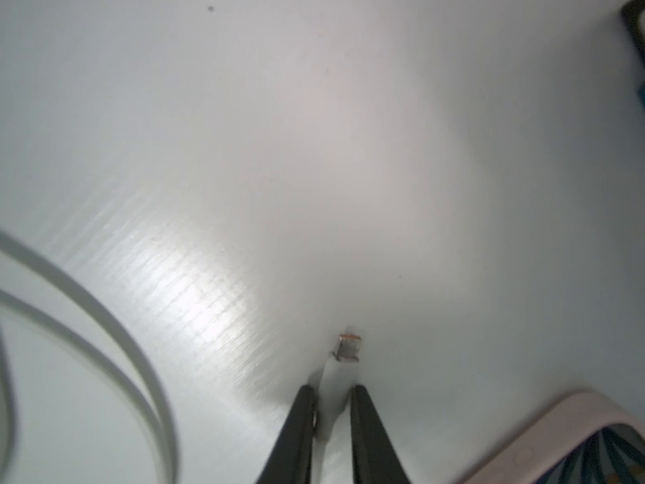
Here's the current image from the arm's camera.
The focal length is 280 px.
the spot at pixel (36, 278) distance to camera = 8.7cm
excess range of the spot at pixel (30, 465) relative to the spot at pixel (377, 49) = 2.1cm
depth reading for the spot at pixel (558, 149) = 8.4cm
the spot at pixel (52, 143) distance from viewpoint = 8.0cm
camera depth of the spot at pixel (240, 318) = 9.2cm
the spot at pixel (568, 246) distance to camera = 9.0cm
